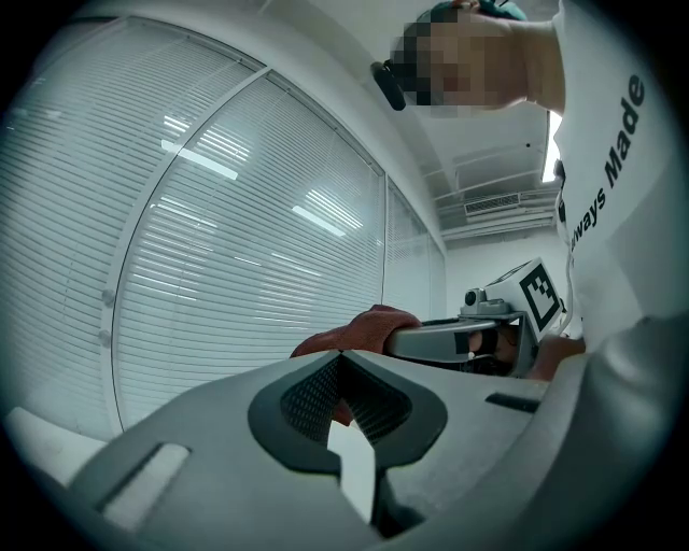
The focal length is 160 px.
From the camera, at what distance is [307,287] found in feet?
1.996

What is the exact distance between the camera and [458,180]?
2031 mm

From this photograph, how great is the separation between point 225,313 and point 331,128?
113.0 cm

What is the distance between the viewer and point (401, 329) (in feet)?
0.476

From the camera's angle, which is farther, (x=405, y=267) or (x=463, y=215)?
(x=463, y=215)

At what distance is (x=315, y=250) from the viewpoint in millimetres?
653

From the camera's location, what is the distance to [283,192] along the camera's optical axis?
561 millimetres

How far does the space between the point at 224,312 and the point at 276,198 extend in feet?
1.386

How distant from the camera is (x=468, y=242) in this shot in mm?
2649

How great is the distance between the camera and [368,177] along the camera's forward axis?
1.033m

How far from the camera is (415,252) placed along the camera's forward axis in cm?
150.0

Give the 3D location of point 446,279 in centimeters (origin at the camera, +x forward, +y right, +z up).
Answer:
(269.8, 184.7, -9.6)

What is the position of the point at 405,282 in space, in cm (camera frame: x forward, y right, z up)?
(123.9, 47.5, -6.7)

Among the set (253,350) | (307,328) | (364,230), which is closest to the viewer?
(253,350)

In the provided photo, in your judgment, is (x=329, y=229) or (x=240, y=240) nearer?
(x=240, y=240)

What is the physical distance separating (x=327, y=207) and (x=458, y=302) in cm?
282.9

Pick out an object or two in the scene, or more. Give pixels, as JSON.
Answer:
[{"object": "cloth", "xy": [361, 327]}]

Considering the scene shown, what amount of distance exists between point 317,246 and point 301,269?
0.400 ft
